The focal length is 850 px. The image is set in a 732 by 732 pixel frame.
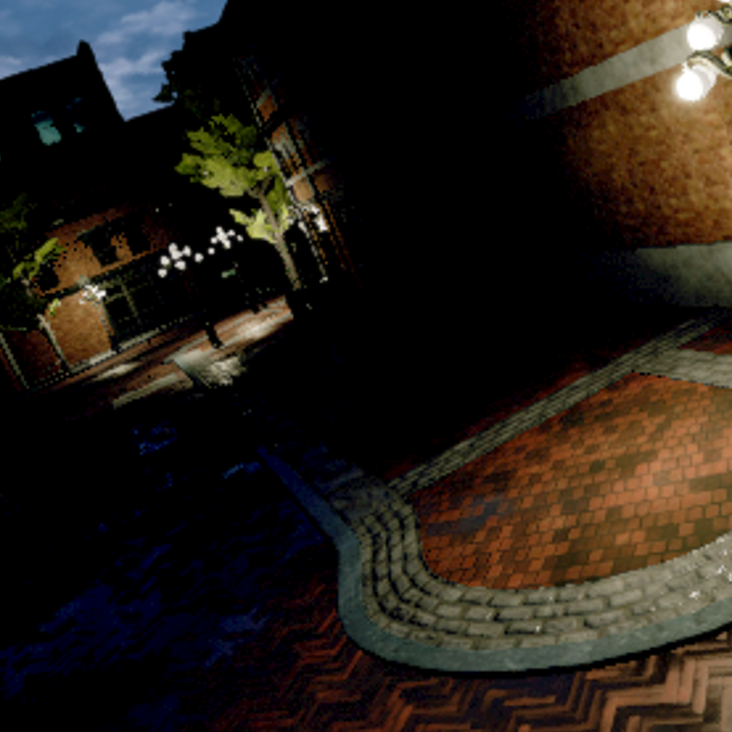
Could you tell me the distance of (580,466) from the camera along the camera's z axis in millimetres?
8042

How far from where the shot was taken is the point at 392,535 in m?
8.41

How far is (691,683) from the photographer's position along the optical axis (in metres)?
5.00

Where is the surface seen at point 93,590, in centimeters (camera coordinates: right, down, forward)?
(-335, 273, 1099)

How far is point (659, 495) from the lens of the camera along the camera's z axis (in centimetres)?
705

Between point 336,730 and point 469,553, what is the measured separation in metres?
2.07

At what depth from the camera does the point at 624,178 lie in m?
11.6

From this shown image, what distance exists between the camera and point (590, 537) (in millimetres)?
6978

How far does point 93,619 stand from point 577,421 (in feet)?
19.3

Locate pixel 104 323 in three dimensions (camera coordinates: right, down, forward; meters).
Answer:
(-13.23, -2.35, 43.85)

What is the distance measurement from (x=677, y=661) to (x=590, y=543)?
1.73 m

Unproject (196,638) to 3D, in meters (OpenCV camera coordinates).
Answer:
(-1.59, 2.55, 8.43)

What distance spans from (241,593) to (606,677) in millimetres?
4563

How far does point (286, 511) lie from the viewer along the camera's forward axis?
1077cm

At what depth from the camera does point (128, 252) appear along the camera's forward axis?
46.6 meters

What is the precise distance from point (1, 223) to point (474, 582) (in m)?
39.8

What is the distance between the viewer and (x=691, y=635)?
17.4ft
